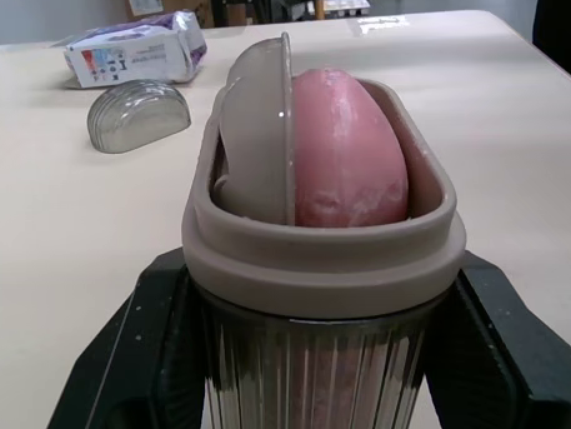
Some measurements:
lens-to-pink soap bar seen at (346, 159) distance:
6.9 cm
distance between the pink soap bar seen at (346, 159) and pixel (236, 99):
1.9 cm
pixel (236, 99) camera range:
7.4 cm
